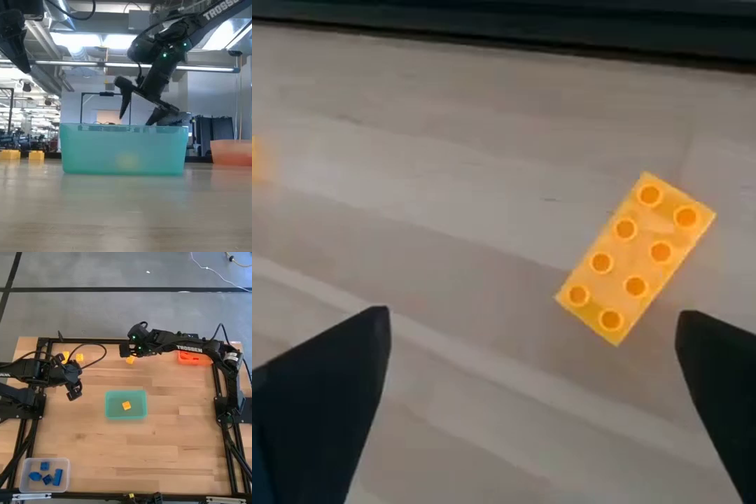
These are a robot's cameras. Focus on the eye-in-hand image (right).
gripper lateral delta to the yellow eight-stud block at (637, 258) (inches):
right by 1.9
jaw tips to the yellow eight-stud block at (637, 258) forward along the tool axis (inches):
2.8
